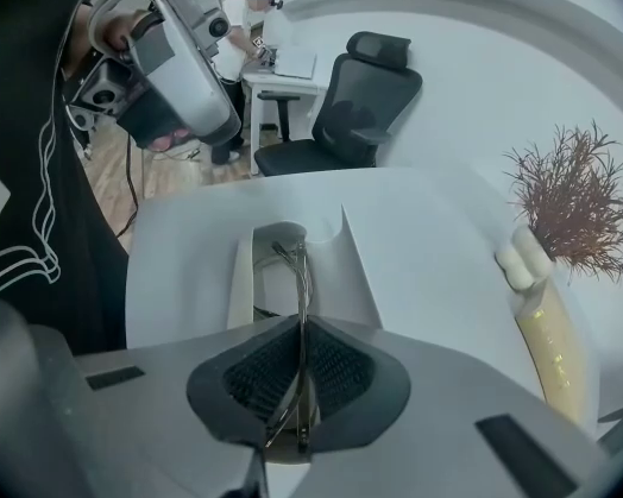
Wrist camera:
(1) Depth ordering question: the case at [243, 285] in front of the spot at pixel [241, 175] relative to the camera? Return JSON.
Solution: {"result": true}
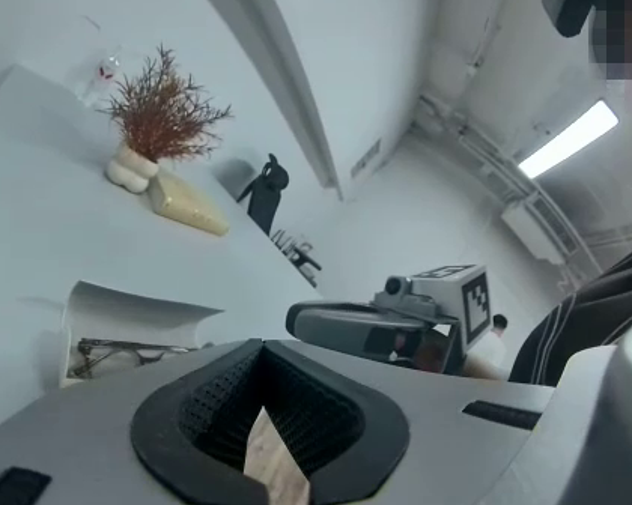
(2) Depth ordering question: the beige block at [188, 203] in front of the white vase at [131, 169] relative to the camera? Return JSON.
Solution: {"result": false}
